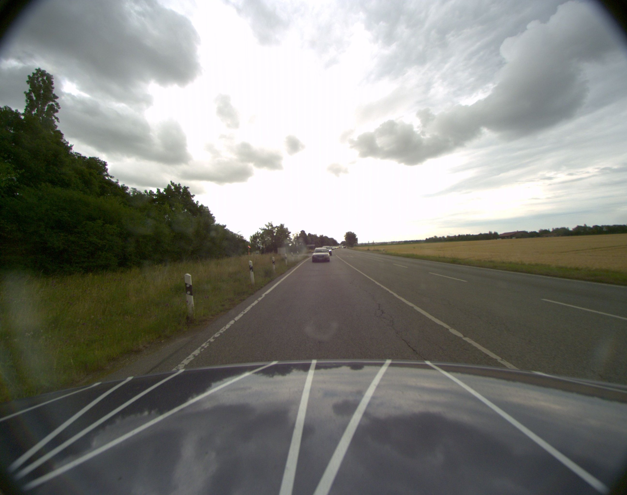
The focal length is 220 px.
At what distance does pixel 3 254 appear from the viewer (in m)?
10.4

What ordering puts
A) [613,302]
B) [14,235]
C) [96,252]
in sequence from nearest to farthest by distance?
1. [613,302]
2. [14,235]
3. [96,252]

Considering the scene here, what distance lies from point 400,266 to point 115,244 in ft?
62.3

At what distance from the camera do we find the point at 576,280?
8615mm

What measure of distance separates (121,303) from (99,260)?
32.5ft

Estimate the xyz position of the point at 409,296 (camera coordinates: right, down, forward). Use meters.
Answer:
(2.99, 1.48, 6.92)

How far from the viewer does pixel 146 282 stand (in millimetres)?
9314

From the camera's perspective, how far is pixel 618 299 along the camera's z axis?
609 centimetres

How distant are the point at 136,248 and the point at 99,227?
3.79 meters

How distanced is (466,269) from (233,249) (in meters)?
28.8

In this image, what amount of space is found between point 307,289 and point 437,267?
1047 cm

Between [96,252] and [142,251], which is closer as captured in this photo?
[96,252]

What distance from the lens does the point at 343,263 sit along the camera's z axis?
2108 centimetres

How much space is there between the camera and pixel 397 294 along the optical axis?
7.31 metres

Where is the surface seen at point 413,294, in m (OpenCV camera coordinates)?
(3.30, 1.47, 7.37)

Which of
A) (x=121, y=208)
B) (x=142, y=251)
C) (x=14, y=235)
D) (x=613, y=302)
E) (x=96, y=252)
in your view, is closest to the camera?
(x=613, y=302)

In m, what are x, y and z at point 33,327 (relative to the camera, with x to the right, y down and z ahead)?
(-6.37, 1.75, 4.98)

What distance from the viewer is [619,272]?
1015 cm

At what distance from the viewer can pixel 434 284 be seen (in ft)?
29.0

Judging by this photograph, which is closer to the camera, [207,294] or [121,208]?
[207,294]

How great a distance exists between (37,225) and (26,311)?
8831 millimetres

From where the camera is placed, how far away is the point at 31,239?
34.3 feet

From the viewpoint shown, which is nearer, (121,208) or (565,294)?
(565,294)
